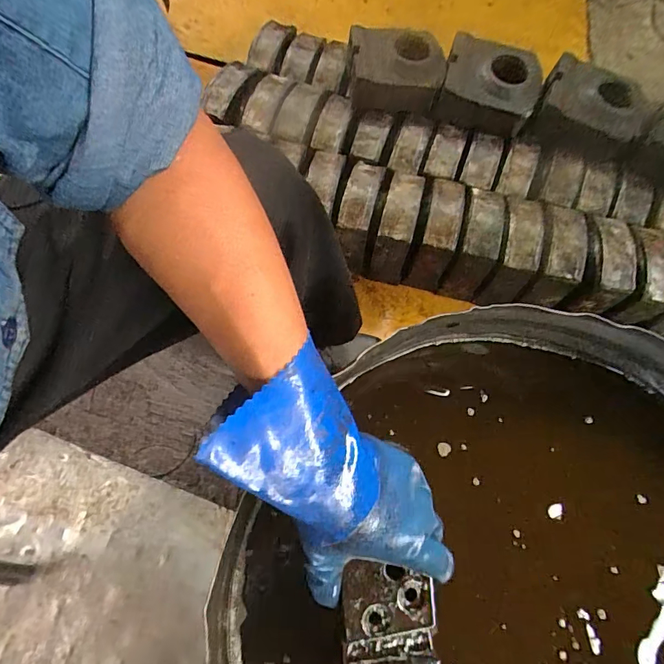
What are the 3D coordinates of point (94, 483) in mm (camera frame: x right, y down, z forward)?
(-399, 255, 735)

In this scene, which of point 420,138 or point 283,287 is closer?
point 283,287

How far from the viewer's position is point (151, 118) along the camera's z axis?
9.30 inches

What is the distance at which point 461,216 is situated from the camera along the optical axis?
2.626 feet

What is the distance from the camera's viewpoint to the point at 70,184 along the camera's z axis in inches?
9.59

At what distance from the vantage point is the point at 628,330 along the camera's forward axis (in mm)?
466

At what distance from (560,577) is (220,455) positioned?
390mm

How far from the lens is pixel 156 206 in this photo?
0.26m

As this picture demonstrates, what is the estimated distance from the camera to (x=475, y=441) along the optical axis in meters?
0.49

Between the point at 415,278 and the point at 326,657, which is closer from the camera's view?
the point at 326,657

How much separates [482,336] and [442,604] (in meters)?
0.29

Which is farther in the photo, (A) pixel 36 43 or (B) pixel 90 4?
(B) pixel 90 4

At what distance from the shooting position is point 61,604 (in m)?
0.67

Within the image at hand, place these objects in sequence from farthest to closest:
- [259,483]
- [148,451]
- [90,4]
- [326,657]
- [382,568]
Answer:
[148,451], [326,657], [382,568], [259,483], [90,4]

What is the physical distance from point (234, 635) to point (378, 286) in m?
0.68

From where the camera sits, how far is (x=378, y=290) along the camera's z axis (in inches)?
37.03

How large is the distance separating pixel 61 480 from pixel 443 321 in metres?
0.69

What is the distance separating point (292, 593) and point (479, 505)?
214mm

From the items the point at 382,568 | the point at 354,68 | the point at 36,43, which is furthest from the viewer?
the point at 354,68

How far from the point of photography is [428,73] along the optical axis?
0.86 m

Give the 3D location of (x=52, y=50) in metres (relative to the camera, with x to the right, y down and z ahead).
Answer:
(-0.127, -0.128, 0.199)

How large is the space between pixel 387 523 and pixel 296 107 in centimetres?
87.6

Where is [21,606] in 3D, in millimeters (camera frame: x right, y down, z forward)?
(-477, 422, 673)
